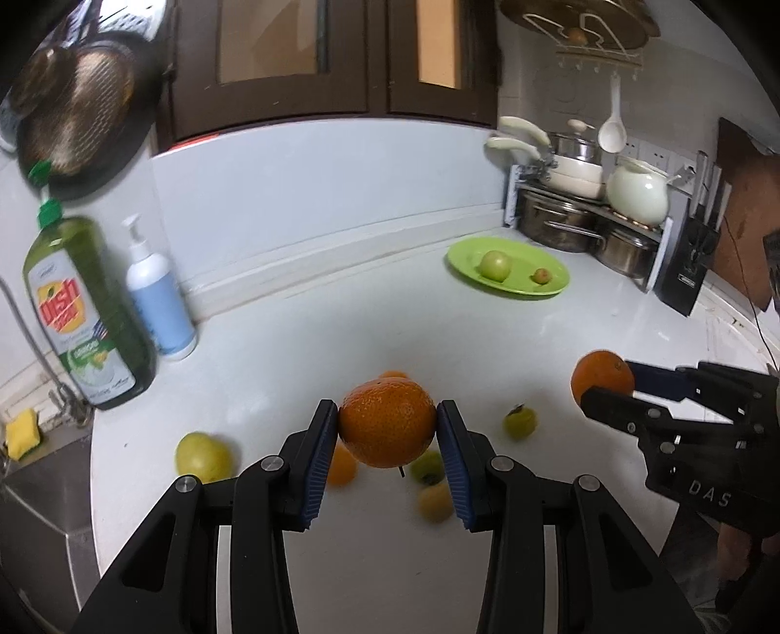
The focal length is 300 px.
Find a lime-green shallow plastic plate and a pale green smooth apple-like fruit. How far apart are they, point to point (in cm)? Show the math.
Lime-green shallow plastic plate: at (468, 254), depth ≈ 51.7 cm
Pale green smooth apple-like fruit: at (496, 265), depth ≈ 42.6 cm
Offset in the image plane ≈ 4.3 cm
Depth offset = 51.7 - 42.6 = 9.1 cm
Distance = sqrt(offset in the image plane^2 + depth offset^2) = sqrt(4.3^2 + 9.1^2) = 10.1 cm
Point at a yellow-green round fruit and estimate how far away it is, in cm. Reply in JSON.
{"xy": [202, 456], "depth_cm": 17.4}
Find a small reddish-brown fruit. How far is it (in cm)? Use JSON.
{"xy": [541, 276], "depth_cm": 43.6}
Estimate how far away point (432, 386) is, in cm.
29.0
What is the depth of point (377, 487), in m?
0.206
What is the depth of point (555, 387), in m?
0.279
